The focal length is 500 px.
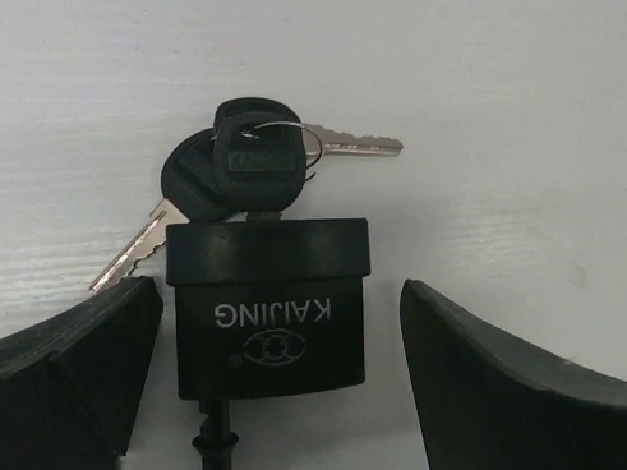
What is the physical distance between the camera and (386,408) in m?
0.163

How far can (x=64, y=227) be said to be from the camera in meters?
0.147

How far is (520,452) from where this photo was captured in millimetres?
69

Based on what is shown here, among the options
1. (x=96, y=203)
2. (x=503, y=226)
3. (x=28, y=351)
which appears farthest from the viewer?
(x=503, y=226)

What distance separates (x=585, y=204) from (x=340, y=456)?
0.123 m

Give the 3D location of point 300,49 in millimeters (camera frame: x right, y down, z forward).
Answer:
(-4, -62, 166)

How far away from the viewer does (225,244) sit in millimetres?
128

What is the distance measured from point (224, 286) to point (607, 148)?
150mm

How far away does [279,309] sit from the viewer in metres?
0.131

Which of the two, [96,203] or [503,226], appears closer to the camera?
[96,203]

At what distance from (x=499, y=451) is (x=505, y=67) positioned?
0.145 m

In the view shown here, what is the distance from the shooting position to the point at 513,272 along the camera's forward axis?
176 mm

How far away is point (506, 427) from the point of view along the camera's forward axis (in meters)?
0.074

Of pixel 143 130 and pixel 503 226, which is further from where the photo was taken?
pixel 503 226

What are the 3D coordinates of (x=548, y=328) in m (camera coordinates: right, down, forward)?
(0.081, 0.033, 0.177)

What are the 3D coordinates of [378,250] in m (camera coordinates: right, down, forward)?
(0.021, 0.005, 0.166)

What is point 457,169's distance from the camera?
0.571 ft

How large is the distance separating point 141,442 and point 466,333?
0.104m

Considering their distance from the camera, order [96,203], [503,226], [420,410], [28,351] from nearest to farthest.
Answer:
1. [28,351]
2. [420,410]
3. [96,203]
4. [503,226]

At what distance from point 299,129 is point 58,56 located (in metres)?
0.080

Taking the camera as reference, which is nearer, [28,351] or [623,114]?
[28,351]

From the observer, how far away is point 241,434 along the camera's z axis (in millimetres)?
153

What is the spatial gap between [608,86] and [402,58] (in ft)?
0.265
